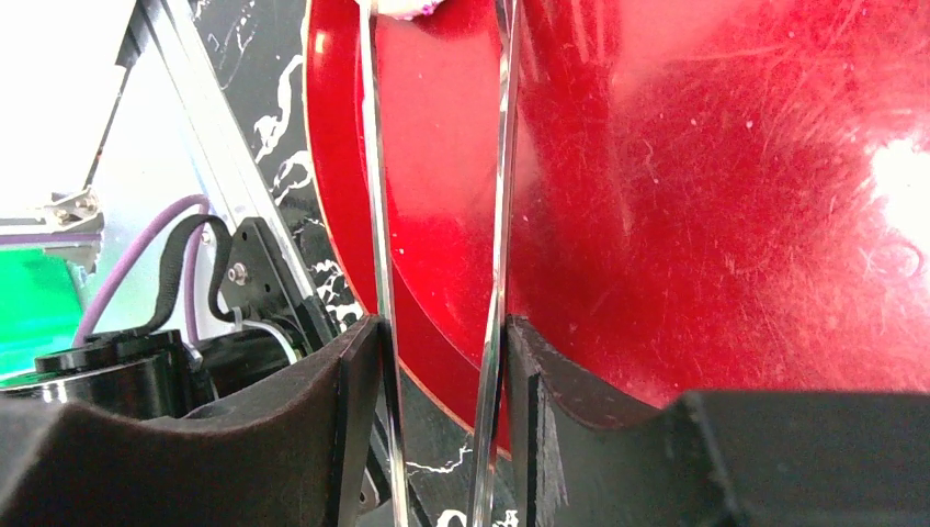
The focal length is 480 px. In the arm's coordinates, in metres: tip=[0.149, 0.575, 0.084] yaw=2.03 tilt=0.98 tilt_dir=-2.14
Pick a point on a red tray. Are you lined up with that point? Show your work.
Red tray: pixel (722, 197)
Spot straight below the gripper: (529, 302)
Offset right in the image ≈ 0.069 m
Offset up in the image ≈ 0.040 m
Image right, in the arm's axes = (cos(yaw), sin(yaw)) = (cos(2.03), sin(2.03)) = (-0.443, 0.896)
Image up, in the arm's axes = (-sin(yaw), cos(yaw)) = (-0.896, -0.443)
Move = offset right × image right + offset up × image up = 0.069 × (-0.443, 0.896) + 0.040 × (-0.896, -0.443) = (-0.066, 0.044) m
Goal = tip + move = (0.149, 0.575) + (-0.066, 0.044) = (0.083, 0.619) m
Length of the move = √((-0.066)² + 0.044²) = 0.079 m
Lined up (within 0.02 m)? 0.079 ≥ 0.02, so no
